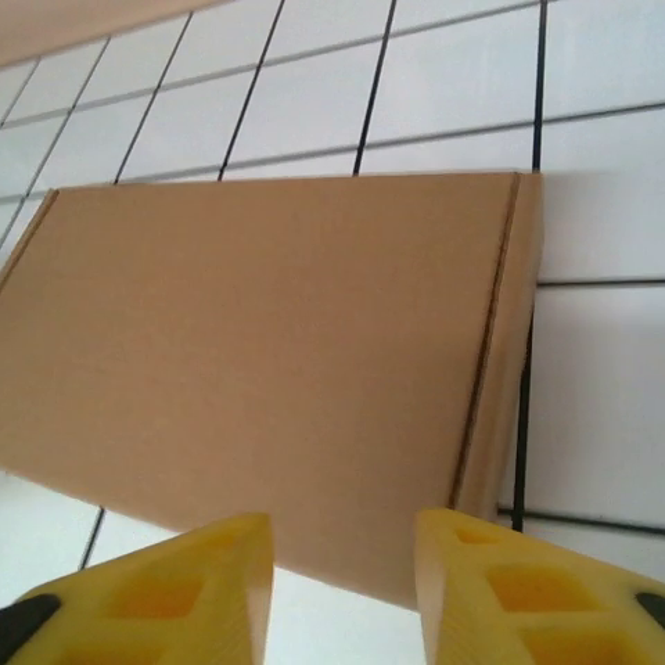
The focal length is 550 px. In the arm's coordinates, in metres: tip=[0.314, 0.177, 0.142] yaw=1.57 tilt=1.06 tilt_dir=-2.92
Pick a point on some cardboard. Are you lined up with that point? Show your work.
Cardboard: pixel (191, 353)
Spot straight below the gripper: (477, 610)
Error right in the picture ≈ -0.098 m
Error up in the picture ≈ 0.100 m
Picture right, in the arm's axes = (cos(yaw), sin(yaw)) = (cos(1.57), sin(1.57)) = (0.001, 1.000)
Picture up, in the arm's axes = (-sin(yaw), cos(yaw)) = (-1.000, 0.001)
Move = error right * picture right + error up * picture up = -0.098 * (0.001, 1.000) + 0.100 * (-1.000, 0.001) = (-0.100, -0.098) m
Goal = tip + move = (0.314, 0.177) + (-0.100, -0.098) = (0.214, 0.079) m
Distance to move = sqrt((-0.100)^2 + (-0.098)^2) = 0.140 m
Lined up (within 0.02 m)? 0.140 >= 0.02, so no
